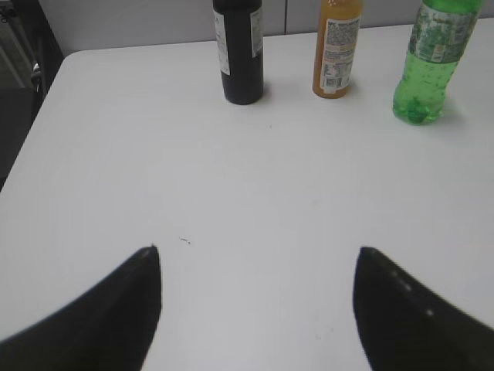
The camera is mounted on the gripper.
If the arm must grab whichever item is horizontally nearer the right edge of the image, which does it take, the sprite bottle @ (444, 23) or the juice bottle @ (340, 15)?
the sprite bottle
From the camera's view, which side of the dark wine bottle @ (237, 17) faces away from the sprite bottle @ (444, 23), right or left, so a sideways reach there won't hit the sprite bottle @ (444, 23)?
left
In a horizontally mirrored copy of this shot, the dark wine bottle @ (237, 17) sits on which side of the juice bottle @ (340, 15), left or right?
right
